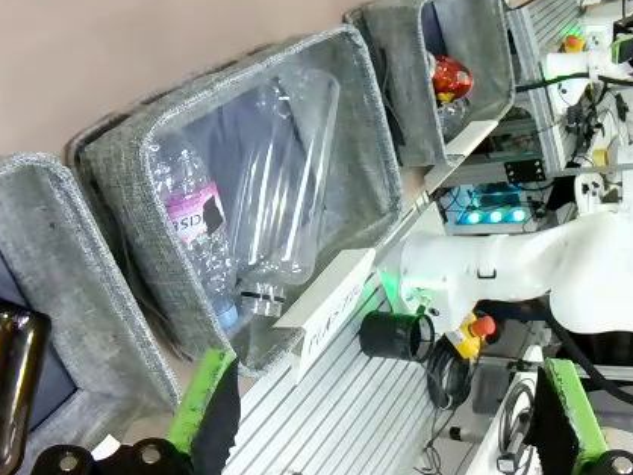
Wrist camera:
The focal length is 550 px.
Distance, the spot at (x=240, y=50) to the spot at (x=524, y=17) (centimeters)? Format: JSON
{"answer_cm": 143.1}

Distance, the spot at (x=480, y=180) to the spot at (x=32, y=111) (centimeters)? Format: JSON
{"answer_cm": 190.9}

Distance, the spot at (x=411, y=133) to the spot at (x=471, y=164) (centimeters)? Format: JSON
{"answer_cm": 148.1}

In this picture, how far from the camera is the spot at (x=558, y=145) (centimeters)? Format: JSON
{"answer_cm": 175.3}

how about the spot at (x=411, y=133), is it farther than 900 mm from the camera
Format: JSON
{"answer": false}

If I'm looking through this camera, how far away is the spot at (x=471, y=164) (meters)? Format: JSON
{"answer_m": 2.074}

